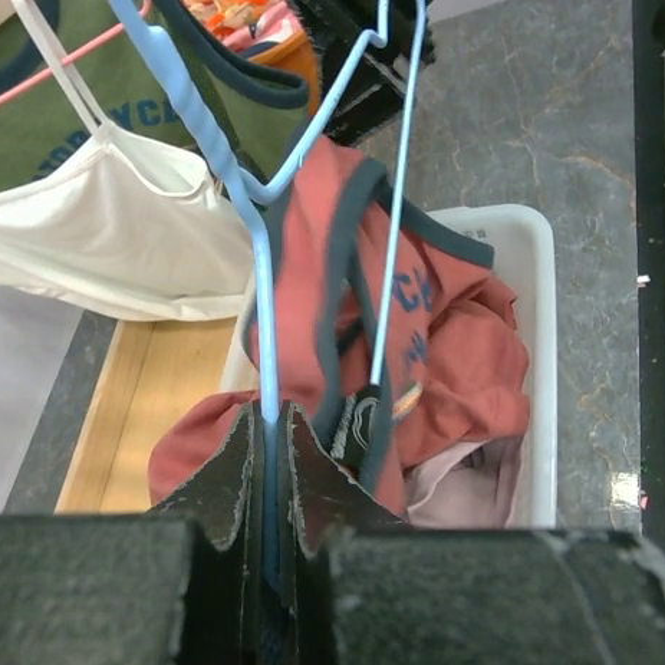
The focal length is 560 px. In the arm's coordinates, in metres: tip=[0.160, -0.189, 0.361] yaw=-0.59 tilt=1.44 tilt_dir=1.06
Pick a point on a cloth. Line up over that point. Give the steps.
Cloth: pixel (125, 236)
Going straight down, the gripper lands at: (516, 587)
Gap right in the picture ≈ -0.233 m
Gap up in the picture ≈ 0.277 m
Picture right, in the arm's axes = (cos(yaw), sin(yaw)) = (cos(-0.59), sin(-0.59)) = (0.831, -0.556)
Picture up, in the arm's axes = (-sin(yaw), cos(yaw)) = (0.556, 0.831)
Move = gap right × picture right + gap up × picture up = -0.233 × (0.831, -0.556) + 0.277 × (0.556, 0.831) = (-0.040, 0.360) m
New position = tip + move = (0.160, -0.189) + (-0.040, 0.360) = (0.120, 0.171) m
Length of the move = √((-0.040)² + 0.360²) = 0.362 m
Already lined up (within 0.02 m)? 0.362 ≥ 0.02, so no
